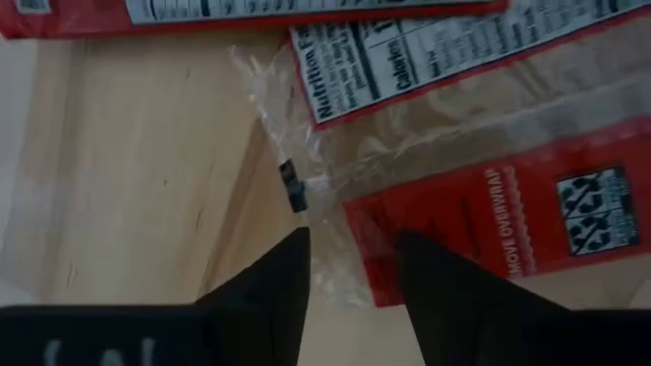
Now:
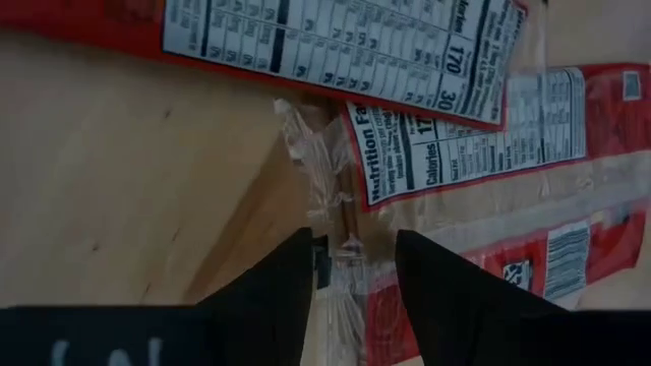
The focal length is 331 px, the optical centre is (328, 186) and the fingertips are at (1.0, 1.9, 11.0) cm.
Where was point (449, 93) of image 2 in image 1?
out of view
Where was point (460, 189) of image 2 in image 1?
[449, 85]
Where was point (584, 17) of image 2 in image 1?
out of view
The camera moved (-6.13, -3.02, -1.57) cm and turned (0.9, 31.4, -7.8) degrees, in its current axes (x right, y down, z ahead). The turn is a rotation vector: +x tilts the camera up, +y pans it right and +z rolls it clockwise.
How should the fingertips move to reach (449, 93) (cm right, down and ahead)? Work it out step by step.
In image 1: out of view, so can't triangulate
Depth by eye ≈ 10.8 cm
Right of the camera = (x − centre x) × depth ÷ focal length = (449 − 328) × 10.8 ÷ 331 = 3.9 cm
Down from the camera = (y − centre y) × depth ÷ focal length = (93 − 186) × 10.8 ÷ 331 = -3.0 cm
From the fingertips = (right, down, depth) − fingertips = (3.9, -3.0, 10.8) − (1.0, 1.9, 11.0) = (2.9, -4.9, -0.2) cm
Between the fingers? no
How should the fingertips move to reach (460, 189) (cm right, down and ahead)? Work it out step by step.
In image 1: (449, 85)
Lens distortion: small
With the camera's turn undone = (449, 85) rotated by (-0.9, -31.4, 7.8) degrees = (274, 100)
Disparity in x = 274 − 460 = -186 px
Pixels from centre = 274 − 328 = -54 px
Depth = (focal length × move right − pixels from centre × move ahead) ÷ disparity = (331 × (-6.13) − (-54) × (-1.57)) ÷ (-186) = (-2029.03 − 84.78) ÷ (-186) = -2113.81 ÷ (-186) = 11.4 cm
Right of the camera = (x − centre x) × depth ÷ focal length = (460 − 328) × 11.4 ÷ 331 = 4.5 cm
Down from the camera = (y − centre y) × depth ÷ focal length = (189 − 186) × 11.4 ÷ 331 = 0.1 cm
From the fingertips = (right, down, depth) − fingertips = (4.5, 0.1, 11.4) − (1.0, 1.9, 11.0) = (3.5, -1.8, 0.4) cm
Between the fingers? maybe
